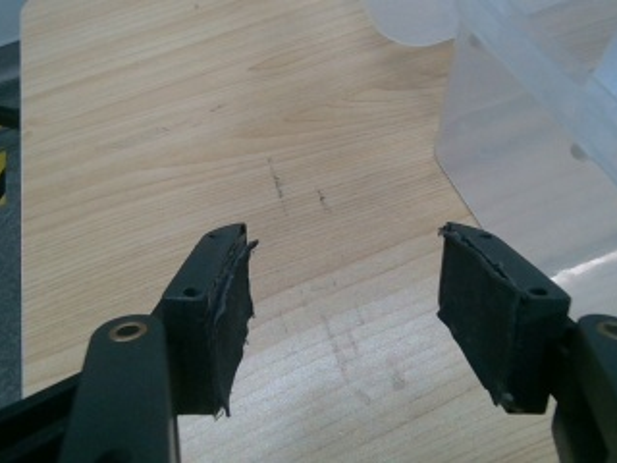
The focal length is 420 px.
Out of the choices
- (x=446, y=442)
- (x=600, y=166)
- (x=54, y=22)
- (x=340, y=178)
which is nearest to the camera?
(x=600, y=166)

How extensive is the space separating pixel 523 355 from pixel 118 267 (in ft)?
0.675

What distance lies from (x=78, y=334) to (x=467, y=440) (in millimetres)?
187

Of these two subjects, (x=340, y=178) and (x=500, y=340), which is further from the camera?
(x=340, y=178)

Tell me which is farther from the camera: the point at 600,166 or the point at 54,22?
the point at 54,22

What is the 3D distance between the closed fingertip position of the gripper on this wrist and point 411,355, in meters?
0.096

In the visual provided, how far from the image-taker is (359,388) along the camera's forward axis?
183mm

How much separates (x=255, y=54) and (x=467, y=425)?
25.8cm

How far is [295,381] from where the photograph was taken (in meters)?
0.187

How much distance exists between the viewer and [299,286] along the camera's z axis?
0.209 meters

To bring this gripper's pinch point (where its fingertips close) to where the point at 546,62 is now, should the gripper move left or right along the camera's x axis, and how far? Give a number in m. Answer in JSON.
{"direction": "right", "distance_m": 0.065}

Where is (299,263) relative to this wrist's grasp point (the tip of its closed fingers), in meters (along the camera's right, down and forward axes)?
(-0.013, 0.009, 0.101)

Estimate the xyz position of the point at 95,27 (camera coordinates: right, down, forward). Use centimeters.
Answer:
(-16.9, -16.2, 32.8)

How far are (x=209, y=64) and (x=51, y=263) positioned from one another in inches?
6.55

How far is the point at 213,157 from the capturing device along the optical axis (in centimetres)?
25.4

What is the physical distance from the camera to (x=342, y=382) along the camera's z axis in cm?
18.5

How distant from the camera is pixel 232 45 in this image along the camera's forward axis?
30.0 centimetres

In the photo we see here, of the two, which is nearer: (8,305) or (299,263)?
(299,263)

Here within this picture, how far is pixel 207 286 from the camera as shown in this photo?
0.075 meters

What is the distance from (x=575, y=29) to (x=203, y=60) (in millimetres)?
249

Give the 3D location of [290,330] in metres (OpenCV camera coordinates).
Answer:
(-0.009, 0.047, 0.198)

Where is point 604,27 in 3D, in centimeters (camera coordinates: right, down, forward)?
(18.9, -13.0, 26.6)

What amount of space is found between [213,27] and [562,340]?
317 mm

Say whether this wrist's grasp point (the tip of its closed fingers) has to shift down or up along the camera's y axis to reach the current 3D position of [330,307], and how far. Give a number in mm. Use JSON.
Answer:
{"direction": "down", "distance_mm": 29}

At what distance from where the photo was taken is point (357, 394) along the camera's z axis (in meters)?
0.182

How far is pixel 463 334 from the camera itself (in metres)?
0.092

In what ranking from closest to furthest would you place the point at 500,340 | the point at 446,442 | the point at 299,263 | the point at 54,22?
the point at 500,340 → the point at 446,442 → the point at 299,263 → the point at 54,22
